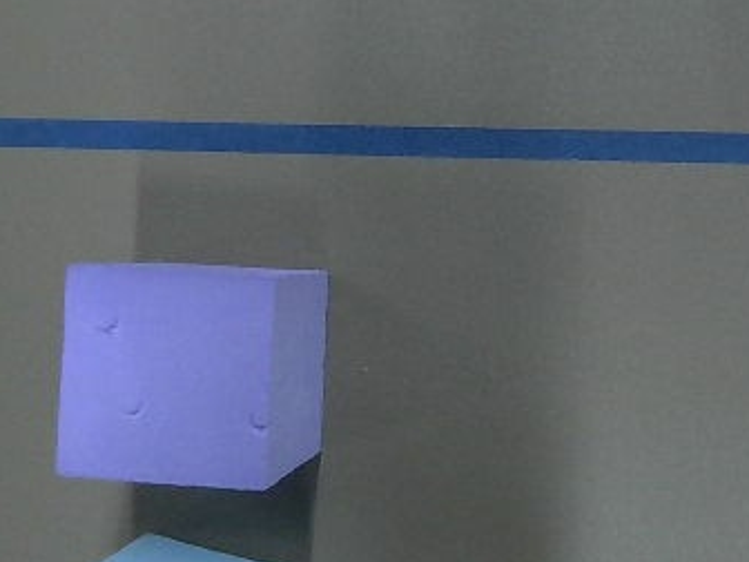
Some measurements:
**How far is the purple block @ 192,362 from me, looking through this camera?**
29 cm

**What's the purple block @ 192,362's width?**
8 cm

